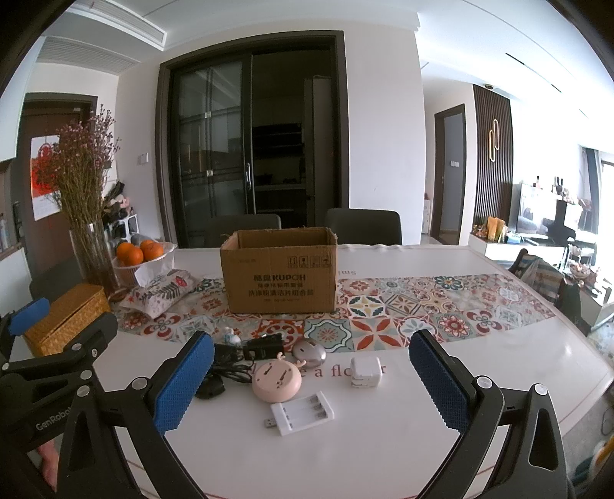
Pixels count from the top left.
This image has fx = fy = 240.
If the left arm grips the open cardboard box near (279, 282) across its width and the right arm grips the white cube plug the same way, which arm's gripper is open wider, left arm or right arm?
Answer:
left arm
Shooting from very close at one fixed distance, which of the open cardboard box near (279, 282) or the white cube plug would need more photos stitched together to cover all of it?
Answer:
the open cardboard box
